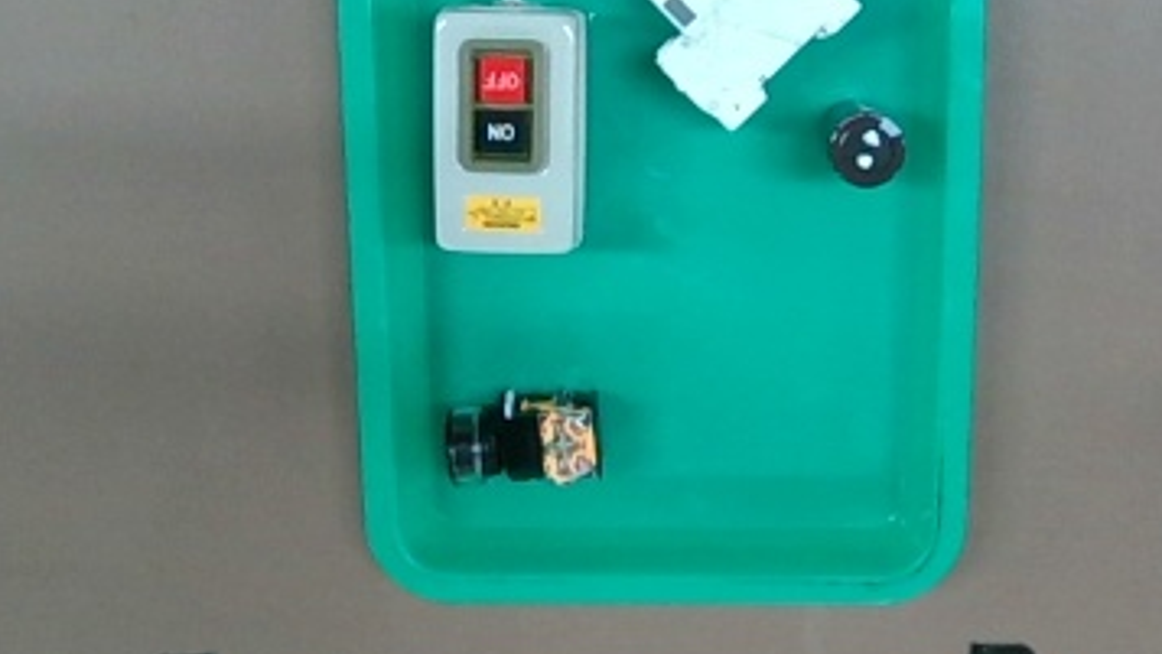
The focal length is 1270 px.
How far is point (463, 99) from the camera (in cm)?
49.5
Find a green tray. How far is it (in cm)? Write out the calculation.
Position in the image: (385, 382)
Edges: (346, 216), (981, 216)
Size in the image = 981 − 346 = 635 px
True size ≈ 26.5 cm
Distance = focal length × true size ÷ size in the image = 1270 × 26.5 ÷ 635 = 53.0 cm
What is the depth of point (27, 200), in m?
0.561
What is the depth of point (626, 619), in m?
0.592
